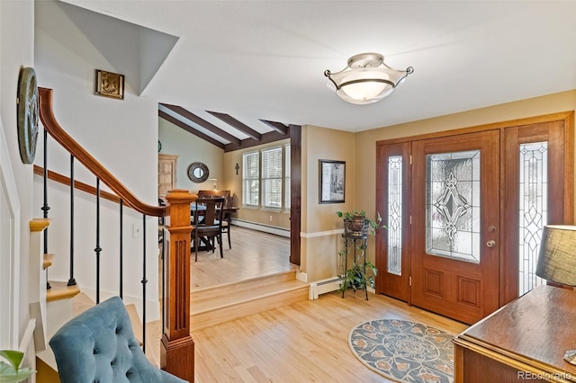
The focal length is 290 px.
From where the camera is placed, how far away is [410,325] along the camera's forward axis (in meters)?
3.29

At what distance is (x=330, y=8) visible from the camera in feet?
4.72

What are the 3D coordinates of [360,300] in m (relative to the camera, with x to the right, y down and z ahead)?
(1.00, 1.51, 4.04)

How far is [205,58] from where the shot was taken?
2.01 metres

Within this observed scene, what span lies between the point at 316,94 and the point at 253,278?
7.96 feet

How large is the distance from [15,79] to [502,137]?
12.4ft

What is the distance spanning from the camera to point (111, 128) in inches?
109

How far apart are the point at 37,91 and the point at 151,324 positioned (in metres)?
2.30

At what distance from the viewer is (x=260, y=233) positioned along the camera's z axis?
24.7ft

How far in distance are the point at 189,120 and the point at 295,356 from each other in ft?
23.2

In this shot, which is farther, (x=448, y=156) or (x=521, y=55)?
(x=448, y=156)

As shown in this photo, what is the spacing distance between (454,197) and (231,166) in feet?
22.2

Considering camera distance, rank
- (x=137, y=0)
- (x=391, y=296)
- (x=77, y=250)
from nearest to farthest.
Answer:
(x=137, y=0) → (x=77, y=250) → (x=391, y=296)

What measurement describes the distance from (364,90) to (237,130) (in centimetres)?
632

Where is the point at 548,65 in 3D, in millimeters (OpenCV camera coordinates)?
(1888, -916, 2123)

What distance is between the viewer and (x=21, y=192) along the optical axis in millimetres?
1183

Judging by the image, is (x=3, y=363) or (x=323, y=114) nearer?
(x=3, y=363)

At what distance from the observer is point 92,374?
1.04 m

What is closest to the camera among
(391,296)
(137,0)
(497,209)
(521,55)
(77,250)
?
(137,0)

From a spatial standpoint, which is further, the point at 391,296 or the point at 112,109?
the point at 391,296

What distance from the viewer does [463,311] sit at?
11.0 ft

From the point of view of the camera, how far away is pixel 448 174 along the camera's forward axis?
138 inches

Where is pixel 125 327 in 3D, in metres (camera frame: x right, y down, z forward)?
(-0.76, 0.64, 1.37)
